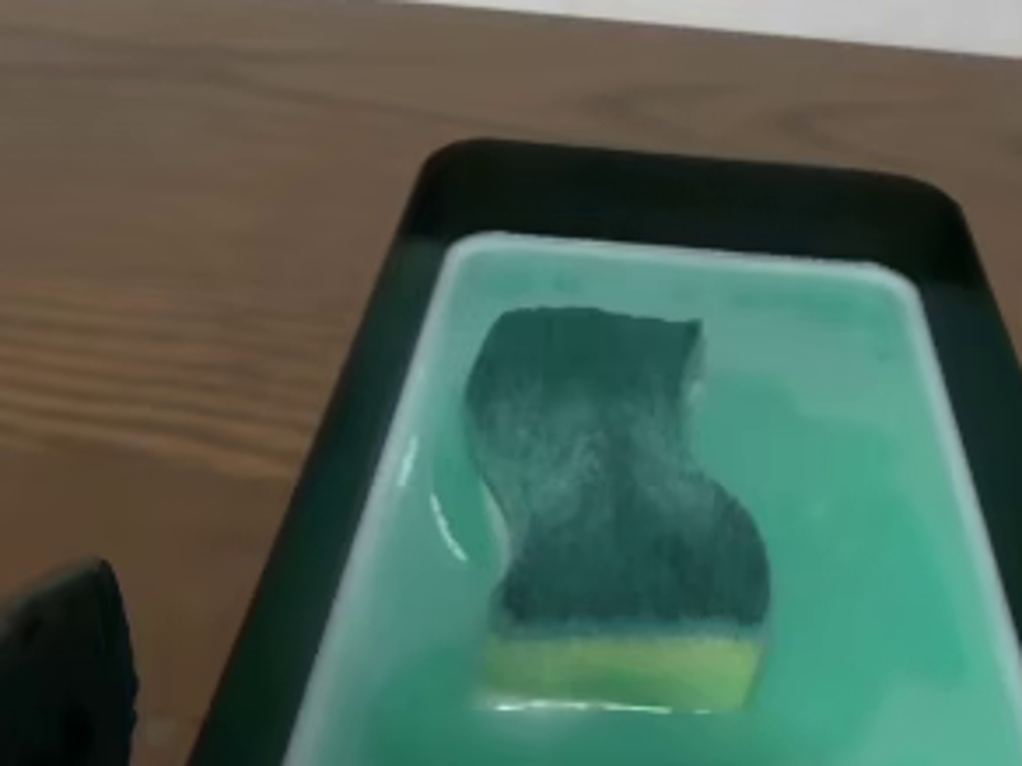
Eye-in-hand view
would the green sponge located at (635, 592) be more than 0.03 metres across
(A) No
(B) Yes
B
